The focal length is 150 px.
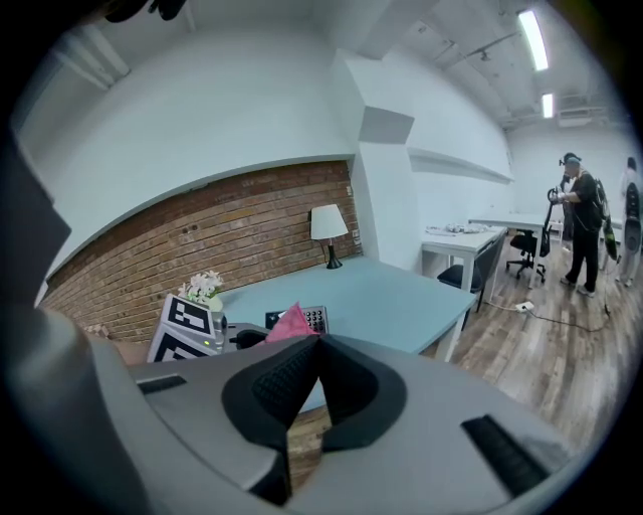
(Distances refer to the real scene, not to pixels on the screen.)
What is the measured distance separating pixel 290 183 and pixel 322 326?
84.4 cm

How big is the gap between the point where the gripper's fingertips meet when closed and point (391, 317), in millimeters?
380

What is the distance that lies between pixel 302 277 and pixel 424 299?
2.021 ft

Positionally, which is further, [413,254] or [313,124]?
[413,254]

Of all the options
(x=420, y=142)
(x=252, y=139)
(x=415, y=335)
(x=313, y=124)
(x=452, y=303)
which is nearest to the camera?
(x=415, y=335)

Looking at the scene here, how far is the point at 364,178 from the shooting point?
0.841 meters

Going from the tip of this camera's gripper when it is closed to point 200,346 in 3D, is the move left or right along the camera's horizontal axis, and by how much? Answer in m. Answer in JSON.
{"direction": "left", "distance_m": 0.108}

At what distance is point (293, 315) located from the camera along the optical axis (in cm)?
23.0

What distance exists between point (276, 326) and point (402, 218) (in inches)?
39.52

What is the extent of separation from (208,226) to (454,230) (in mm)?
1791

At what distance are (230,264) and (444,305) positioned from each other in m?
1.046

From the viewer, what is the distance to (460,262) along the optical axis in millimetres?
1415

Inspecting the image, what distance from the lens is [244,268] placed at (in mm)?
880

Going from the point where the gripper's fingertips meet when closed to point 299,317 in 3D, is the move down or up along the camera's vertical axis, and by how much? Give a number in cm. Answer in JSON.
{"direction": "down", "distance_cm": 4.2}

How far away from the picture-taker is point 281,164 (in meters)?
0.783

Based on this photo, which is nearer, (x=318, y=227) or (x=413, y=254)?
(x=318, y=227)

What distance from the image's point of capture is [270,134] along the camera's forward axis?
67.1 centimetres

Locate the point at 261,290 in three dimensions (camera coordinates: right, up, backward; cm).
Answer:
(-32.2, -18.4, -78.2)

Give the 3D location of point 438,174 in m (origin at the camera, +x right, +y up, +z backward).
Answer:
(1.201, 0.837, -1.215)

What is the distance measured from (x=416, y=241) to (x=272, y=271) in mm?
1020

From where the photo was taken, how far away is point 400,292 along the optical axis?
50.3 cm

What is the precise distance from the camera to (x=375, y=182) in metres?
0.838

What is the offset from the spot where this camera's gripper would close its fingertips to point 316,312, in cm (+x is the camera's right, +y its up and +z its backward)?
(-0.3, -7.7, -23.4)

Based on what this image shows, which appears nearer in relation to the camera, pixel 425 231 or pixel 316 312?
pixel 316 312

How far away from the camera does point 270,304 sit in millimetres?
619

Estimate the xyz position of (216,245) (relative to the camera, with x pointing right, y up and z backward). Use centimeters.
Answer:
(-63.0, 6.2, -80.9)

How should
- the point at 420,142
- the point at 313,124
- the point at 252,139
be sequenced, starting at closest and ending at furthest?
the point at 252,139 → the point at 313,124 → the point at 420,142
